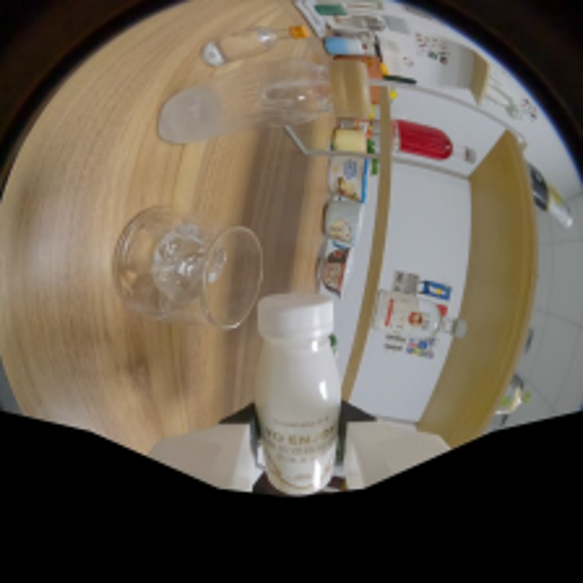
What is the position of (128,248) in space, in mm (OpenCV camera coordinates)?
(-104, -28, 115)

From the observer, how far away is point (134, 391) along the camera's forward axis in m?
0.144

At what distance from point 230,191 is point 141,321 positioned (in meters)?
0.157

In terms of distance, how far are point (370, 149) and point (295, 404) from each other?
1.458 m

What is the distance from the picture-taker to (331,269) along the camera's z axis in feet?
1.865

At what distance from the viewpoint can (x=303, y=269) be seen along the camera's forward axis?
50.2 centimetres

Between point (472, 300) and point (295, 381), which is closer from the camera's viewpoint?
point (295, 381)

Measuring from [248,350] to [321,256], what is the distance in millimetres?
390

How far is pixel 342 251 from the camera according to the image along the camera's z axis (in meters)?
0.576

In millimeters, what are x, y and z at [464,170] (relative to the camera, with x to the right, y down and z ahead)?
(1377, -978, 1182)

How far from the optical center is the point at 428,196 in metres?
1.642

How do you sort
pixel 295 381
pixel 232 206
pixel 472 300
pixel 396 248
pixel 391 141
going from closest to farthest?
pixel 295 381 → pixel 391 141 → pixel 232 206 → pixel 472 300 → pixel 396 248

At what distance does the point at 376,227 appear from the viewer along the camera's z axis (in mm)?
165

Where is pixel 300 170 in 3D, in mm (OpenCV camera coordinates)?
(16, -226, 376)

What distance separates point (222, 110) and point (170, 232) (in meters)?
0.080

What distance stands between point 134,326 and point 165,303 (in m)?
0.057

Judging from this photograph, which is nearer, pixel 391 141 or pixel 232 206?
pixel 391 141

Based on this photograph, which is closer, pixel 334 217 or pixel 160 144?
pixel 160 144

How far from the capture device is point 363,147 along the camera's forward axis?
0.512m

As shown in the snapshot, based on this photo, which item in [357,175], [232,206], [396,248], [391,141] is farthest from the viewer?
[396,248]

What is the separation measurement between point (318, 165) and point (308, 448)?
524 mm

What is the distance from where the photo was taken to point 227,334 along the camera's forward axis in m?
0.274

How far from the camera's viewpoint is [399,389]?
6.221 feet
